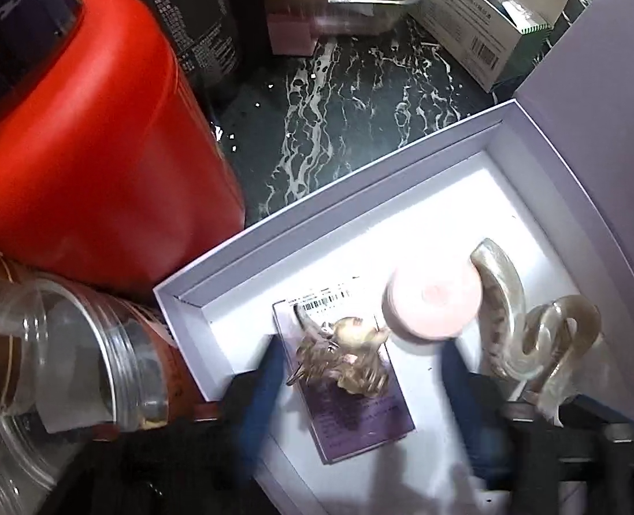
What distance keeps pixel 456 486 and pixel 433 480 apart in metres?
0.017

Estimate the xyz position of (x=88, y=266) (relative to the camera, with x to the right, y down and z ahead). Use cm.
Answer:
(-8.3, 0.3, 10.9)

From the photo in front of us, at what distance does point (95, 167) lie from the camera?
0.269 ft

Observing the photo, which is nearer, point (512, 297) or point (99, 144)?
point (99, 144)

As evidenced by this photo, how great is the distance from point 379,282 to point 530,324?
90mm

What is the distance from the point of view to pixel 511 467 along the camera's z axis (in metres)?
0.060

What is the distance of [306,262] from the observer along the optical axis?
0.205 meters

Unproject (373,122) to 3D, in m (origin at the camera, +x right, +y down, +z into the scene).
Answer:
(0.038, -0.093, 0.231)

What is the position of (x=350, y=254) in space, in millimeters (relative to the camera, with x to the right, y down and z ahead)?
(19, -2, 206)

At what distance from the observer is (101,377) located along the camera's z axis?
99 mm

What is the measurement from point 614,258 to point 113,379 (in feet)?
0.794

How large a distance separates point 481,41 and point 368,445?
0.912ft

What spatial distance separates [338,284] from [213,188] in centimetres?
8.2

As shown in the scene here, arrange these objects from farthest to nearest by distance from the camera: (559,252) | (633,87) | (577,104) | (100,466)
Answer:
(559,252)
(577,104)
(633,87)
(100,466)

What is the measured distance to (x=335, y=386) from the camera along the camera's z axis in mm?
175

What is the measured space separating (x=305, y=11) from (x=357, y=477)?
1.002 ft

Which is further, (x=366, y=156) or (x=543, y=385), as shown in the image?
(x=366, y=156)

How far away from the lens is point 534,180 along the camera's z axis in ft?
0.619

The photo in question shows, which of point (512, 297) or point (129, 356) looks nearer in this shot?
point (129, 356)

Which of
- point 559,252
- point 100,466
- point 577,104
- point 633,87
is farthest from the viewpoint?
point 559,252

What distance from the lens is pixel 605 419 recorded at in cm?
6.6

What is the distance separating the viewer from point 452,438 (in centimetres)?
17.7

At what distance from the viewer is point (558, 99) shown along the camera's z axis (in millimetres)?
146
